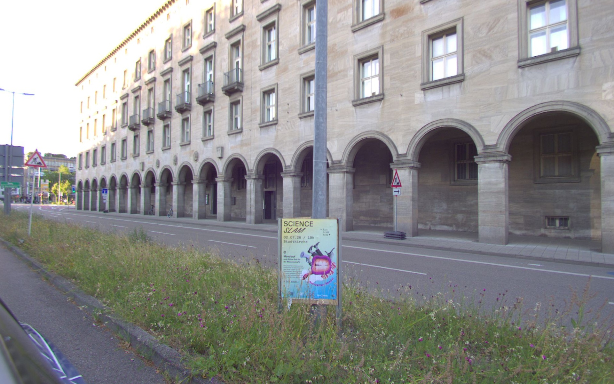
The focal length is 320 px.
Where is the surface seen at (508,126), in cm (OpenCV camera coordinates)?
(773, -233, 1195)

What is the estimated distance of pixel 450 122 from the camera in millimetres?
13309

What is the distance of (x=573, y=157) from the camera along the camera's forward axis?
13.6 metres

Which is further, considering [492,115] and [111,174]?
[111,174]

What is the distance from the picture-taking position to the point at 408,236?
1440 cm

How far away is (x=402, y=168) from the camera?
14.6 meters

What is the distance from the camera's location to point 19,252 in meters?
8.24

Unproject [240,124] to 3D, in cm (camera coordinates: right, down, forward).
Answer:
(-445, -460, 2289)

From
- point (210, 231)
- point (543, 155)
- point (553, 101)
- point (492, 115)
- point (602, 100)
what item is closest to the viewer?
point (602, 100)

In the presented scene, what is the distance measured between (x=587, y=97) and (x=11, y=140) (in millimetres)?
31258

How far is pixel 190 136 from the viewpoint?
27.6m

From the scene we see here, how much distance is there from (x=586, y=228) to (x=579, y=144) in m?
3.34

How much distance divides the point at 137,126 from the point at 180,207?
12.2 m

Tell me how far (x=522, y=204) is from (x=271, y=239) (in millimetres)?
11524

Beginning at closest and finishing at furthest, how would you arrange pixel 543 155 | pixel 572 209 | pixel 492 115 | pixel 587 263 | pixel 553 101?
1. pixel 587 263
2. pixel 553 101
3. pixel 492 115
4. pixel 572 209
5. pixel 543 155

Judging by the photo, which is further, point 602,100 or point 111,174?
point 111,174

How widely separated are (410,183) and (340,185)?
151 inches

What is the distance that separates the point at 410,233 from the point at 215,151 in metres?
16.6

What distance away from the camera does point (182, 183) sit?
29.3 m

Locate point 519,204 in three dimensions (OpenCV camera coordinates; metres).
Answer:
(9.91, 0.59, 14.54)

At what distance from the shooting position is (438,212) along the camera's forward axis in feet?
55.5

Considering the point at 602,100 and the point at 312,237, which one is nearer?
the point at 602,100

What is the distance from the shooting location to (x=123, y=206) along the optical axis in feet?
128
